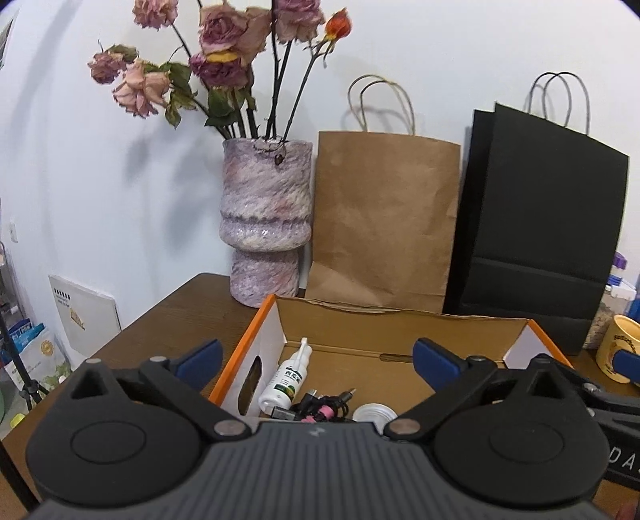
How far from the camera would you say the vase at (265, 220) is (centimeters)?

37.6

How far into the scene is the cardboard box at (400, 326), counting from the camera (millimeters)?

334

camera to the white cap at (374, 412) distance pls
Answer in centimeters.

24.4

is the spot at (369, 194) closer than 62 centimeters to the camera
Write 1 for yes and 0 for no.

1

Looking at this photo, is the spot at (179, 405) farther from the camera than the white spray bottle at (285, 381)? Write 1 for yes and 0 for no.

0

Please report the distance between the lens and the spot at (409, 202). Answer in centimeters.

38.6

